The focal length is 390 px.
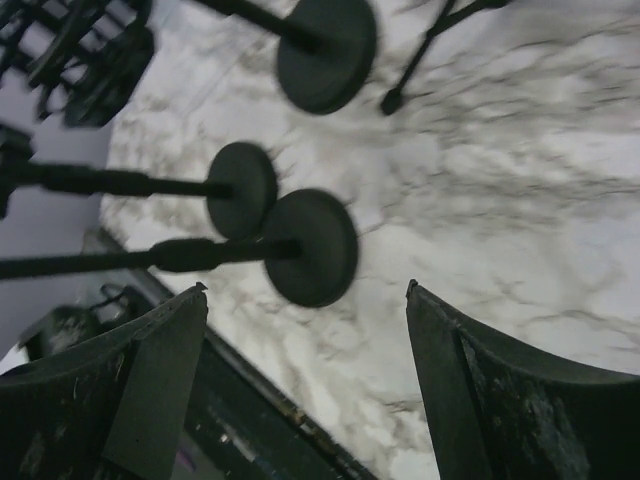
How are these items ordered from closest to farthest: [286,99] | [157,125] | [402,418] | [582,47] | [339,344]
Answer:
1. [582,47]
2. [402,418]
3. [339,344]
4. [286,99]
5. [157,125]

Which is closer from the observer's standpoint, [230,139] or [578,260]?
[578,260]

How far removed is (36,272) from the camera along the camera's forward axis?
201 millimetres

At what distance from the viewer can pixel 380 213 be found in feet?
1.044

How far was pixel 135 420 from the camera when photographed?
90mm

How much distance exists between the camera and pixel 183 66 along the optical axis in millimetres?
499

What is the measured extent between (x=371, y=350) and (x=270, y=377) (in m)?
0.133

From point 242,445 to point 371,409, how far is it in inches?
7.44

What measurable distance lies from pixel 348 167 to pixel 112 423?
284mm

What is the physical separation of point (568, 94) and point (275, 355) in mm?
329

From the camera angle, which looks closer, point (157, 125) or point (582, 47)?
point (582, 47)

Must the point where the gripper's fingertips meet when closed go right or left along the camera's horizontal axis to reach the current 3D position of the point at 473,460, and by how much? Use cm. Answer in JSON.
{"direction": "right", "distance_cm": 3.9}

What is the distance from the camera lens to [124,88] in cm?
18.9

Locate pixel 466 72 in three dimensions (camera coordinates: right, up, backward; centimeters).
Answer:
(10.0, 11.8, -27.1)

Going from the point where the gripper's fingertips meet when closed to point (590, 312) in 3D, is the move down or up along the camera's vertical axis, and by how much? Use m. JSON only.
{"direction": "down", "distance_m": 0.022}

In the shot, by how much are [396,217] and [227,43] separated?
295mm

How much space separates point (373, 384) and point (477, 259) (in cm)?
13.7

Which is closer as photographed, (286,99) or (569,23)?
(569,23)

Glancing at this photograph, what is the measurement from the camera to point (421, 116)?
11.54 inches

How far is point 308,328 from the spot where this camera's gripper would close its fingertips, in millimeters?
231

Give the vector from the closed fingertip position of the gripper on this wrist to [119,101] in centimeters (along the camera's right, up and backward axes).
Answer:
(-9.4, 8.9, -4.3)

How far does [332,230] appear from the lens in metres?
0.334

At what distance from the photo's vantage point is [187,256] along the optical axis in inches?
10.15

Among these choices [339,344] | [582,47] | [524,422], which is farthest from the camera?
[339,344]

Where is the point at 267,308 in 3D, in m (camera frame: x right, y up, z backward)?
(-0.057, -0.069, -0.407)

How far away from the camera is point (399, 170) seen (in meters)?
0.307

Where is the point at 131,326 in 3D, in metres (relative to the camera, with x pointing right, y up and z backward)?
(-0.051, -0.022, -0.103)
